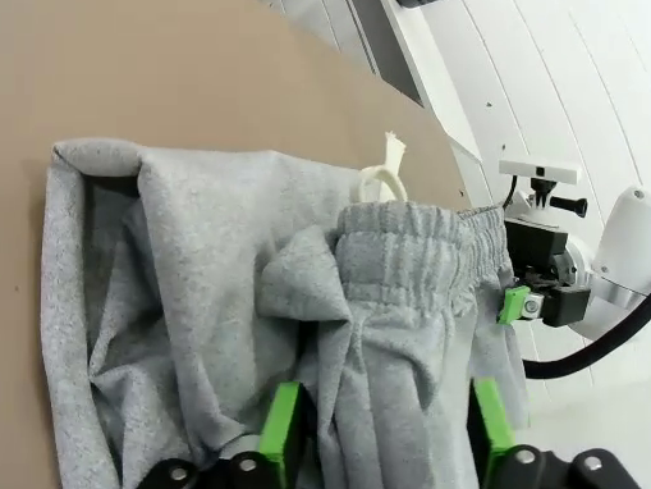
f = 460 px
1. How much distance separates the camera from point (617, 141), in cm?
approximately 148.2 cm
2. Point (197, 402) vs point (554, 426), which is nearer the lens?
point (197, 402)
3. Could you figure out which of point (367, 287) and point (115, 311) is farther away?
point (367, 287)
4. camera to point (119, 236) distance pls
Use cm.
approximately 12.9 cm
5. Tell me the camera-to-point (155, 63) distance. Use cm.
approximately 17.7 cm
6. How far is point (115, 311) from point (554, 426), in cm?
approximately 192.2 cm
